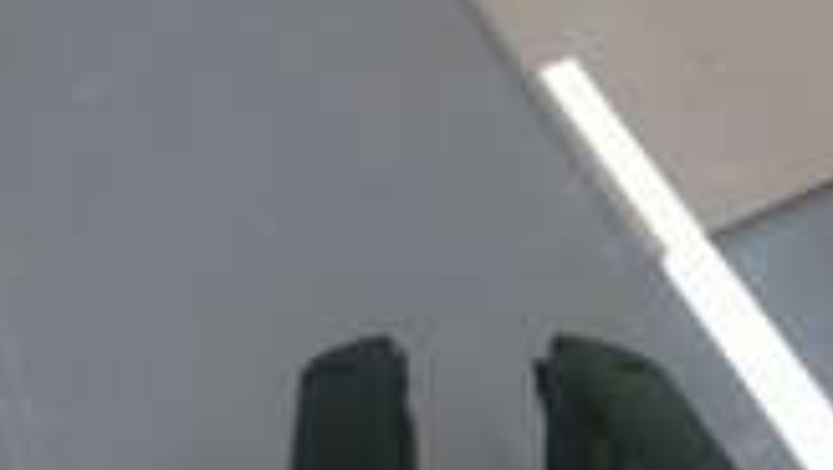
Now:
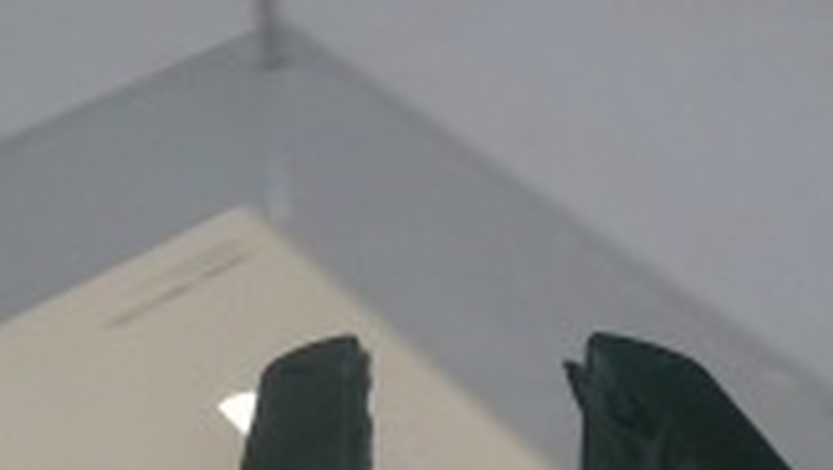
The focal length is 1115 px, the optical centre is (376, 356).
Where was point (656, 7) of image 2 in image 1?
out of view
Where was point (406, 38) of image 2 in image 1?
out of view
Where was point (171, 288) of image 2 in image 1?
out of view
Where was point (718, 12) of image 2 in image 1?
out of view
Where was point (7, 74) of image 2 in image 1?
out of view
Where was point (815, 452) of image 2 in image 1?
out of view
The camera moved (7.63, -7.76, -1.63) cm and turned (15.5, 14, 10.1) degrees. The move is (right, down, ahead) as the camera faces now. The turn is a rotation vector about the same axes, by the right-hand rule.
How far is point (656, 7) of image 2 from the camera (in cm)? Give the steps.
In image 1: out of view, so can't triangulate
Depth by eye ≈ 37.8 cm
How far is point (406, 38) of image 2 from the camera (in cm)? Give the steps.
In image 1: out of view, so can't triangulate
Depth by eye ≈ 36.6 cm
